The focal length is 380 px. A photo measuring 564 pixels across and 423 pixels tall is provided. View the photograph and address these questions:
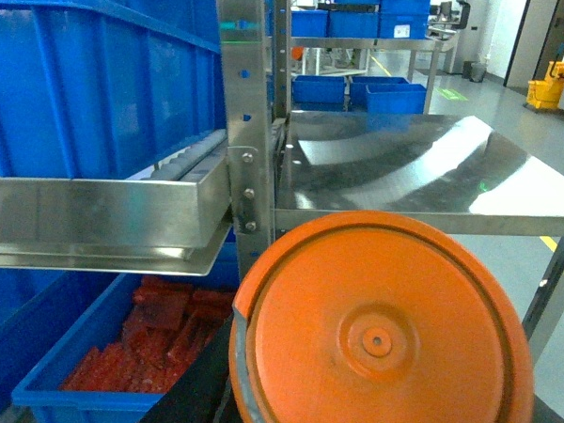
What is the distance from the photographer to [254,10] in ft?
1.303

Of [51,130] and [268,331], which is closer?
[268,331]

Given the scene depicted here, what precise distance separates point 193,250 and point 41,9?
25.2 centimetres

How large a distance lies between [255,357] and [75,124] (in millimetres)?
356

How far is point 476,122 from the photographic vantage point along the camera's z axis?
1.025 meters

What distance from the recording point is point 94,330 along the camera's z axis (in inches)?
31.97

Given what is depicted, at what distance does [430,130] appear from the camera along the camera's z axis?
3.229 ft

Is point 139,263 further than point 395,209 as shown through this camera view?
No

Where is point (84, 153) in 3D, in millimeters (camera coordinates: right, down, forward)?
(-185, -54, 362)

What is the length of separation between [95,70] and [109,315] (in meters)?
0.682

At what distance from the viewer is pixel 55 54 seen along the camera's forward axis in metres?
0.329

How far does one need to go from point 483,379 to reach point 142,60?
0.467 meters

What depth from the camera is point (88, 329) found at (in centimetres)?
79.3

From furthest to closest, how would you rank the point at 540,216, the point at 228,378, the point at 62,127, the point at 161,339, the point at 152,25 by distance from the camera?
the point at 161,339 → the point at 540,216 → the point at 152,25 → the point at 62,127 → the point at 228,378

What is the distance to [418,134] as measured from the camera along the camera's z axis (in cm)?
95.2

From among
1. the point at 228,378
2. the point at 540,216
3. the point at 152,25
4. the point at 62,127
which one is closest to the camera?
the point at 228,378

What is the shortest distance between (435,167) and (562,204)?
0.228 m

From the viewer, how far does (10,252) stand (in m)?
0.396

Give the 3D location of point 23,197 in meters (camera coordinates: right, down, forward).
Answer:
(-0.245, -0.013, 0.366)

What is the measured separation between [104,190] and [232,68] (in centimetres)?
19.1

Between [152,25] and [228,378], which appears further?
[152,25]

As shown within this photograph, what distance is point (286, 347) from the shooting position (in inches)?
2.53

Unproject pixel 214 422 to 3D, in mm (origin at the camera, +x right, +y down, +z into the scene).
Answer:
(-11, 35, 62)
